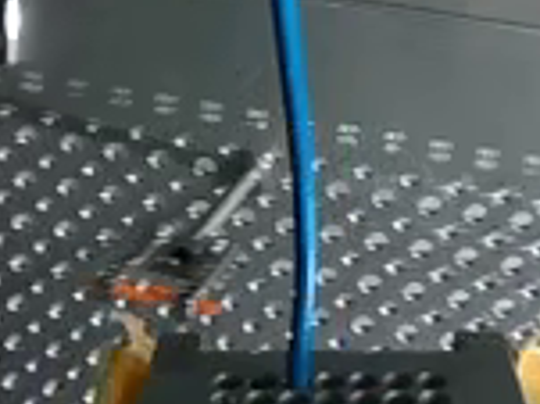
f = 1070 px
Where along the depth axis is pixel x=502, y=148, counting from the camera, in metres?
0.451 metres
What's the range from the camera to pixel x=41, y=194, in metres?
0.489 metres
From where this photo was taken, how far away is pixel x=19, y=291, in metres?
0.503 metres
